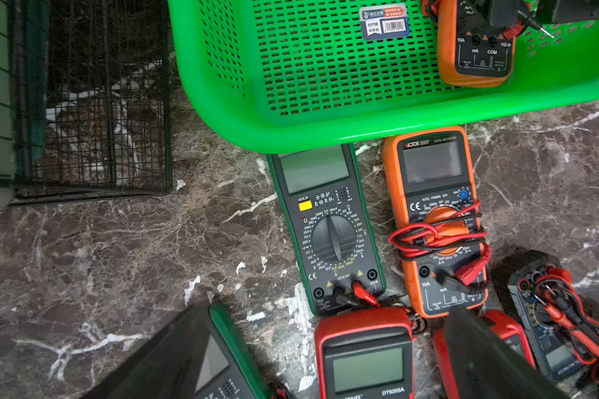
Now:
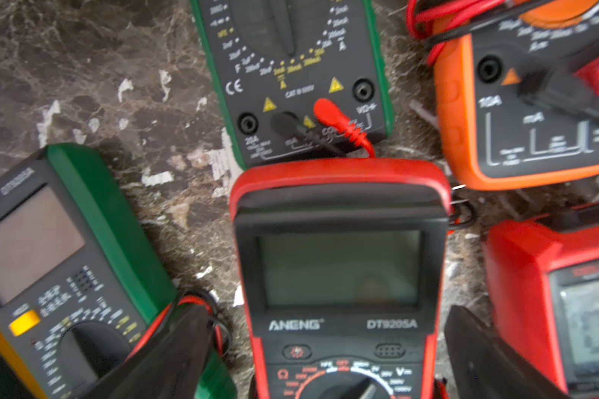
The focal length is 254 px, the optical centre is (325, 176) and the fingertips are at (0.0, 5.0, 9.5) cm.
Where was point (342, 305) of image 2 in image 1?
[370, 386]
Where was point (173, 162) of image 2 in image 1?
[266, 306]
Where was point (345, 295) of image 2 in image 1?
[371, 381]
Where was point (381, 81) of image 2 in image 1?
[379, 268]
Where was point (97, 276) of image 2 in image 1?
[236, 385]
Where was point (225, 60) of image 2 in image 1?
[308, 263]
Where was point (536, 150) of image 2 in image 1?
[446, 302]
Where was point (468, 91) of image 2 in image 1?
[417, 280]
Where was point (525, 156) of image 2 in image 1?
[442, 305]
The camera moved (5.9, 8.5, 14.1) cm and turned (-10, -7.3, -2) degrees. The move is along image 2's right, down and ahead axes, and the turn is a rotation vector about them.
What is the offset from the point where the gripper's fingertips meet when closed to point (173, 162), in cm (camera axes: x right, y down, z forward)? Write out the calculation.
Same point in image 1: (266, 306)
Lens distortion: small
Without the rotation = (266, 306) rotated by (10, 7.3, 2) degrees = (299, 251)
Shift in x = 299 - 173 = 126 px
Pixels from centre = 299 - 325 = -26 px
Depth = (focal length * move right - pixels from centre * move ahead) / shift = (254 * 5.9 - (-26) * 14.1) / 126 = (1498.6 - (-366.6)) / 126 = 1865.2 / 126 = 14.8 cm
Right of the camera = (x - centre x) * depth / focal length = (173 - 325) * 14.8 / 254 = -8.9 cm
Down from the camera = (y - centre y) * depth / focal length = (162 - 176) * 14.8 / 254 = -0.8 cm
From the fingertips = (right, down, depth) - fingertips = (-8.9, -0.8, 14.8) - (0.0, 5.0, 9.5) = (-8.9, -5.8, 5.3) cm
Between the fingers? no
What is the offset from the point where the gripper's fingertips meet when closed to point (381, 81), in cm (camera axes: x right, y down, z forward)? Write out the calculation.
Same point in image 1: (379, 268)
Lens distortion: small, but non-square pixels can throw off triangulation
Depth by eye ~ 11.5 cm
Right of the camera ~ 2.6 cm
Down from the camera ~ -4.0 cm
From the fingertips = (right, down, depth) - fingertips = (2.6, -4.0, 11.5) - (0.0, 5.0, 9.5) = (2.6, -9.0, 2.0) cm
Between the fingers? no
